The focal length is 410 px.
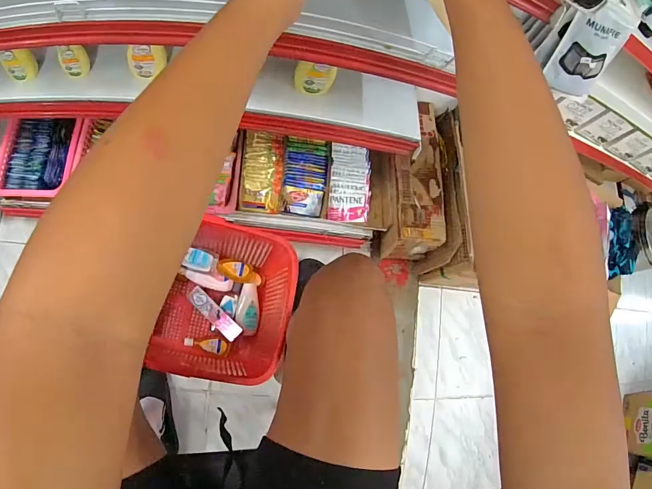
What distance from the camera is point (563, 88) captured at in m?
0.566

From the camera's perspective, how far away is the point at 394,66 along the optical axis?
1.687 feet

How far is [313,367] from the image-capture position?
404mm

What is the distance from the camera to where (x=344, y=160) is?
3.086 feet

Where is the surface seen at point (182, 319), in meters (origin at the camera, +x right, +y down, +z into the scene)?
(-0.328, 0.171, 0.885)

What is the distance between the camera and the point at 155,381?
802mm

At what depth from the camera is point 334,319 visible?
1.350 feet

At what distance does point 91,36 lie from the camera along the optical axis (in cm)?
41.8

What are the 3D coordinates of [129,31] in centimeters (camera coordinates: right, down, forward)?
(-23.7, -28.1, 42.6)

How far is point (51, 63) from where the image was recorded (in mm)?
570

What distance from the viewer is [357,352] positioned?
0.399 meters

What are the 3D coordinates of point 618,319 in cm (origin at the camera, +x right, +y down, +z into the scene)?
(128.2, 28.3, 140.2)

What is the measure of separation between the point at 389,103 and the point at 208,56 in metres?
0.598
